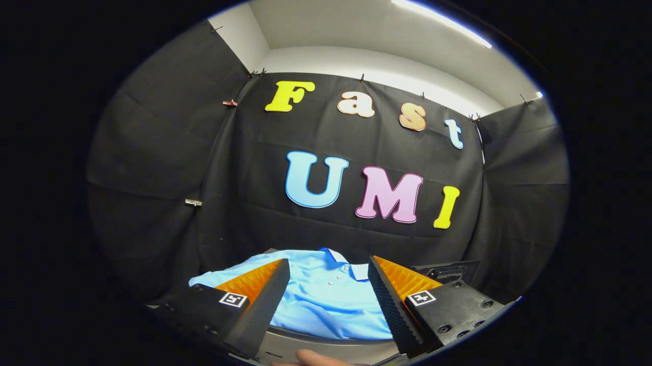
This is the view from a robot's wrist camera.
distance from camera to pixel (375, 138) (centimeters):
93.4
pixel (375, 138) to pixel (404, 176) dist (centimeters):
31.7
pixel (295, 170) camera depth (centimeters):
90.5
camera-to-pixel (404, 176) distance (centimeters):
90.4
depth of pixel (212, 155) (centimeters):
81.8
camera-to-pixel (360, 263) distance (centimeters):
84.2
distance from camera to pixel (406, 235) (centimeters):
85.9
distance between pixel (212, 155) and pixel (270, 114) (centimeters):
48.4
